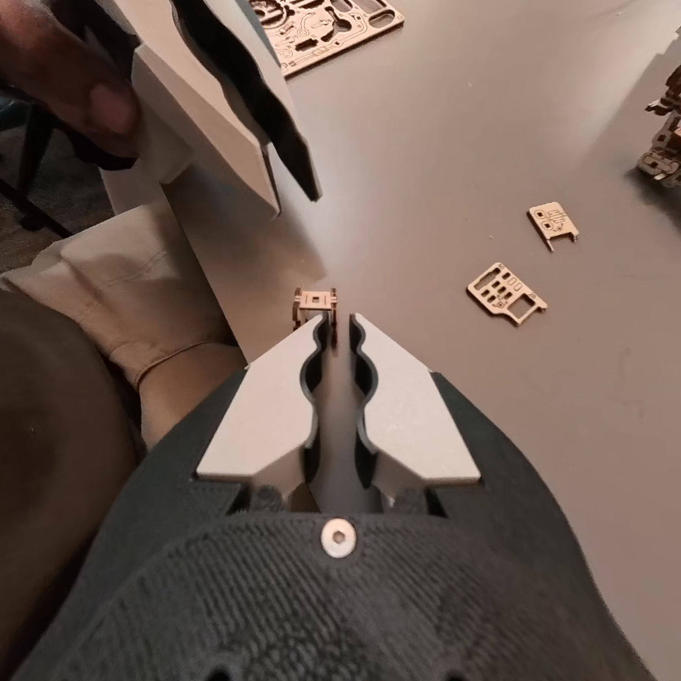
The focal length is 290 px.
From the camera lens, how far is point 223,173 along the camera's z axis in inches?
4.60

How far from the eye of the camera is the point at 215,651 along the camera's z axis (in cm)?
3.8

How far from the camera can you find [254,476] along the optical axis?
0.063m

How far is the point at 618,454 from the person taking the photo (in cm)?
14.0

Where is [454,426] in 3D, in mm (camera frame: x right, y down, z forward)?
(30, 23, 75)

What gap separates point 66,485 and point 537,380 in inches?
9.01

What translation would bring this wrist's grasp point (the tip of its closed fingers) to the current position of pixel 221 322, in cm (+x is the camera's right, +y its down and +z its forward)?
(-9.8, 0.0, 8.1)

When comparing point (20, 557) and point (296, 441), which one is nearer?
point (296, 441)

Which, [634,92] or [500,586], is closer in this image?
[500,586]

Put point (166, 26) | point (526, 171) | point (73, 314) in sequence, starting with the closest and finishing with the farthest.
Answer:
1. point (166, 26)
2. point (526, 171)
3. point (73, 314)

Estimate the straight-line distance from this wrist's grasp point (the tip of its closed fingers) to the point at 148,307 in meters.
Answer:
0.173

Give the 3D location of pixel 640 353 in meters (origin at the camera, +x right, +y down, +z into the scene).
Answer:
(0.165, 0.007, 0.157)

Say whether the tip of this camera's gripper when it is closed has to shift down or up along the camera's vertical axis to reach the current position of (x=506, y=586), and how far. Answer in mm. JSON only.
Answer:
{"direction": "down", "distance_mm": 53}

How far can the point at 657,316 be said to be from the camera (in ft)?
0.540

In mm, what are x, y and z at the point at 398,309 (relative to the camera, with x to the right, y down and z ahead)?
(33, -18, 161)

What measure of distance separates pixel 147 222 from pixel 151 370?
14.9 centimetres

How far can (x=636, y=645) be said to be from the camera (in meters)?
0.116

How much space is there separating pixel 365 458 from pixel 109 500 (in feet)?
0.439

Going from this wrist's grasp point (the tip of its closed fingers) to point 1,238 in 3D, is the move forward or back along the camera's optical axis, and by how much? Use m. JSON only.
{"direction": "forward", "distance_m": 0.836}

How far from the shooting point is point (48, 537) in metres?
0.113

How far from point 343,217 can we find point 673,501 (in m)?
0.222

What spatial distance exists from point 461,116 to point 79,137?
0.821ft

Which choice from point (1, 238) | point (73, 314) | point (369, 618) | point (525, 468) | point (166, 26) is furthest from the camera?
point (1, 238)

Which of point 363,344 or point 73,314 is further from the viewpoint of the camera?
point 73,314

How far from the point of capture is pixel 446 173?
194 millimetres

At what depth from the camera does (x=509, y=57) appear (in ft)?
0.774

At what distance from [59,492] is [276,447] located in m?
0.123
